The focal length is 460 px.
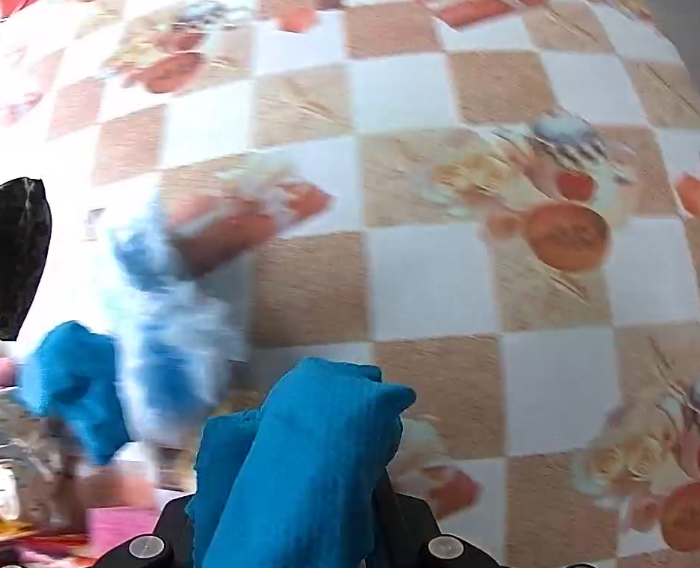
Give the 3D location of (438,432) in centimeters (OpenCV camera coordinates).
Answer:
(4.5, 7.2, 21.6)

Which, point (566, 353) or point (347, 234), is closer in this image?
point (566, 353)

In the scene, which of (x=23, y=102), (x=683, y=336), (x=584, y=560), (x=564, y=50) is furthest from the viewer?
(x=23, y=102)

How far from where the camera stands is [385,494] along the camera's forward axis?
90 millimetres

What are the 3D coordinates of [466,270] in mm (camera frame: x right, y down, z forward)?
(62, -8, 238)

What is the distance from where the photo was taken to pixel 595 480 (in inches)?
7.77

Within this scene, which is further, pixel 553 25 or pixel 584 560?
pixel 553 25

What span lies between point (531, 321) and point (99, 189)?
11.46 inches

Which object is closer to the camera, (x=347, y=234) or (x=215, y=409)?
(x=215, y=409)

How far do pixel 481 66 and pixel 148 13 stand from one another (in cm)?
29.0

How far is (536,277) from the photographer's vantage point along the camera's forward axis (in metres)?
0.232

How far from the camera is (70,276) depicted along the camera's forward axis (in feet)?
0.901

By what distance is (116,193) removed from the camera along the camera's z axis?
0.941ft

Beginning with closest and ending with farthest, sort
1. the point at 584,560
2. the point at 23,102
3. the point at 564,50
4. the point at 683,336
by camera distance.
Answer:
the point at 584,560 → the point at 683,336 → the point at 564,50 → the point at 23,102

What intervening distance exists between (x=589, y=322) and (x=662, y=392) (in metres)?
0.059

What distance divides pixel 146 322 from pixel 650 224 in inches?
10.99

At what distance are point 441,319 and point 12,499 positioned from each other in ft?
0.830

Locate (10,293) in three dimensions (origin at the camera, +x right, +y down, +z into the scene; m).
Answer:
(-0.120, 0.000, 0.132)

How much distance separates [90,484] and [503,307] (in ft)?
0.856

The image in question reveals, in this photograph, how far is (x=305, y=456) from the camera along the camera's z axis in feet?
0.232

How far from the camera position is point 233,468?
77 millimetres

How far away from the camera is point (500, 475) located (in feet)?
0.677

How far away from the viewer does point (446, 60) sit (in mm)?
279
